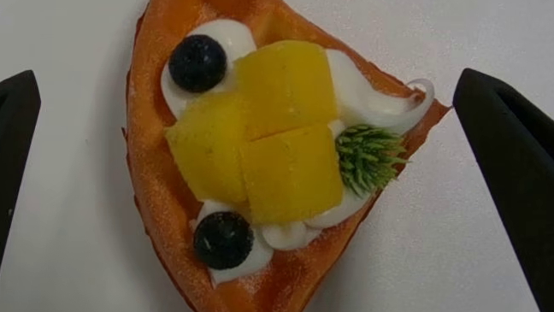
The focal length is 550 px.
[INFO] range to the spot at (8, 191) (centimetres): 9.5
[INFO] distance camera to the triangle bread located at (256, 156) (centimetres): 11.4
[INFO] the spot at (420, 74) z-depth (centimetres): 17.2
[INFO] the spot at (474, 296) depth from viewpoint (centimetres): 16.7
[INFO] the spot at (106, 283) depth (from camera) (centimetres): 15.4
